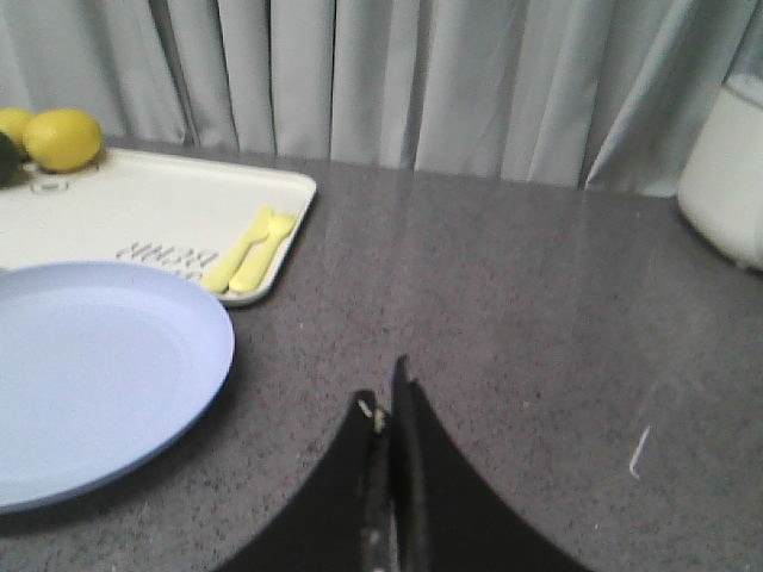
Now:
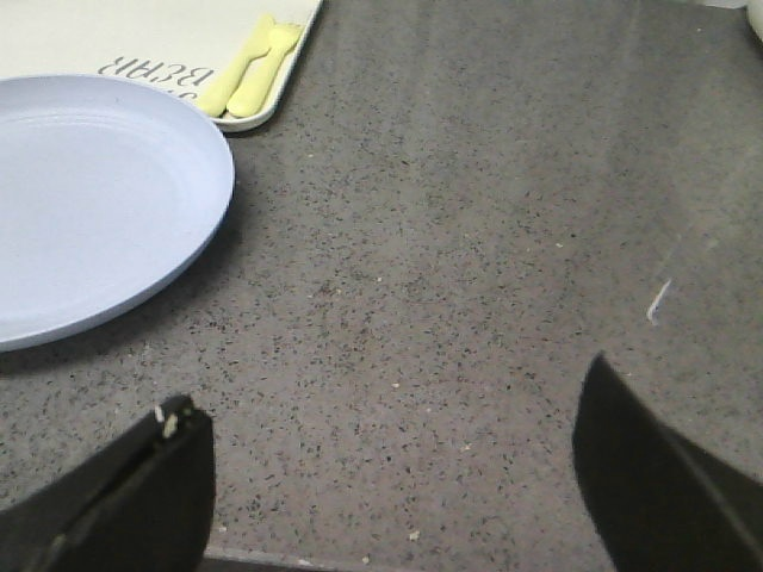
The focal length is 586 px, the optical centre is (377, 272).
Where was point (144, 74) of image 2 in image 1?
[157, 258]
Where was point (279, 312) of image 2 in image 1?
[269, 471]
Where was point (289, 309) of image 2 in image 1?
[278, 467]
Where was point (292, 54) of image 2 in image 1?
[288, 239]
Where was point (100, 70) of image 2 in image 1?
[118, 256]
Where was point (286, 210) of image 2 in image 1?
[278, 374]
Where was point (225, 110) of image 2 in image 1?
[228, 287]
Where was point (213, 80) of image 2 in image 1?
[218, 262]
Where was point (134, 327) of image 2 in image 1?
[133, 487]
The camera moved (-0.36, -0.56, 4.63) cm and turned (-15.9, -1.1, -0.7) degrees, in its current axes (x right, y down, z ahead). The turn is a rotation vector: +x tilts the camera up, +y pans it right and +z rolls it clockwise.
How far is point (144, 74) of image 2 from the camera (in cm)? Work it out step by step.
Same point in image 1: (157, 258)
Lens distortion: small
With the camera's turn undone = (157, 258) rotated by (15.9, 1.1, 0.7) degrees = (161, 88)
Disparity in x = 161 - 144 = 17 px
Pixels from centre = 161 - 377 = -216 px
Depth = (focal length × move right - pixels from centre × move ahead) / disparity = (586 × (-0.36) - (-216) × 4.63) / 17 = (-210.96 - (-1000.08)) / 17 = 789.12 / 17 = 46.4 cm
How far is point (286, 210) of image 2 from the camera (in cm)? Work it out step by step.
Same point in image 1: (278, 374)
Lens distortion: small
With the camera's turn undone = (278, 374) rotated by (15.9, 1.1, 0.7) degrees = (290, 209)
Disparity in x = 290 - 286 = 4 px, too small to triangulate
Estimated depth ≈ 37.6 cm
